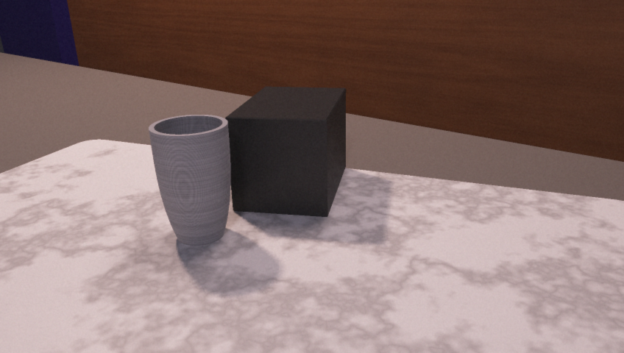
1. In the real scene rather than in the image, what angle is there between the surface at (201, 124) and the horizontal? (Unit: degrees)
90
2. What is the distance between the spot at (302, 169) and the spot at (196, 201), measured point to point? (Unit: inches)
3
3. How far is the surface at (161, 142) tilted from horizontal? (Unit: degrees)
90
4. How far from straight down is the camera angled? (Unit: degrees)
68
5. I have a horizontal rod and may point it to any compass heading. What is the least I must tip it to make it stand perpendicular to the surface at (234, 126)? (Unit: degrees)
0
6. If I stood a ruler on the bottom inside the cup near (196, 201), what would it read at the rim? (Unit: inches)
3
